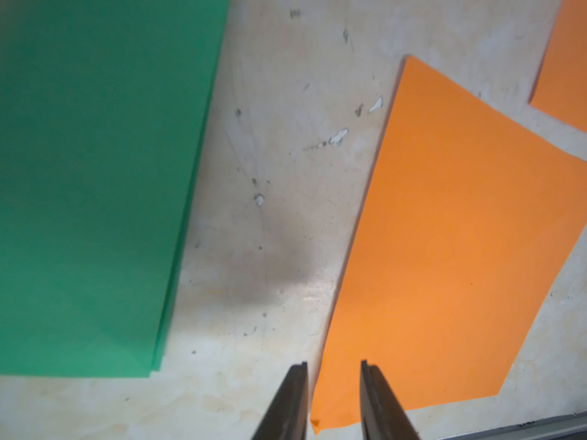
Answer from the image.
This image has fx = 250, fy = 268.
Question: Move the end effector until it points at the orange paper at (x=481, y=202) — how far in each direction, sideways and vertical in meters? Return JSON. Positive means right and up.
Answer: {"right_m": 0.090, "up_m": 0.038}

